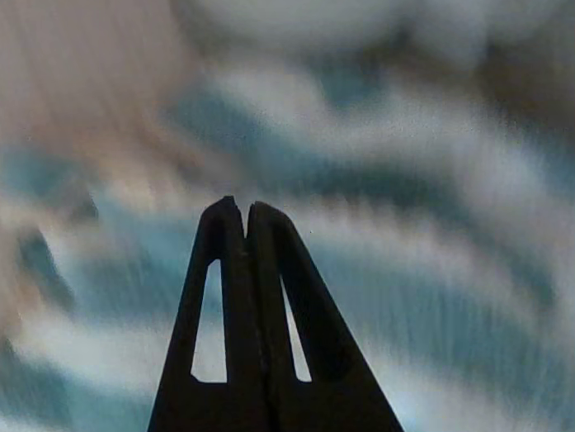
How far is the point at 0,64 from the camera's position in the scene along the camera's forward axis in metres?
0.291

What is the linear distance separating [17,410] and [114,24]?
0.221 m

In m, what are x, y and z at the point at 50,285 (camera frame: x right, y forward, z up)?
(-0.119, 0.252, -0.035)

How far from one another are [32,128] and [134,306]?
0.125 metres

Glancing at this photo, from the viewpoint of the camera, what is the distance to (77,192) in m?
0.257

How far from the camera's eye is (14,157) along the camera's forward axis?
0.277m

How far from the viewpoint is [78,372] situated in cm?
24.0

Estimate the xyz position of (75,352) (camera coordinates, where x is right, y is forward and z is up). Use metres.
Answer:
(-0.101, 0.240, -0.065)

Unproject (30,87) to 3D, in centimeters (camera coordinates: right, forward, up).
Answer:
(-14.7, 29.0, 7.4)

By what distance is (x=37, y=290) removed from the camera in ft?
0.835

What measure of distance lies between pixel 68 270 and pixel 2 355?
0.059 meters

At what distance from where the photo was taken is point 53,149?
0.281m

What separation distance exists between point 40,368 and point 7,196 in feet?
0.311

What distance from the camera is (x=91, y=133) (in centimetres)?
28.7

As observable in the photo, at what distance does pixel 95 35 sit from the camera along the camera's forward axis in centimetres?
30.4

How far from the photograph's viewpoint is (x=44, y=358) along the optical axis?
243mm
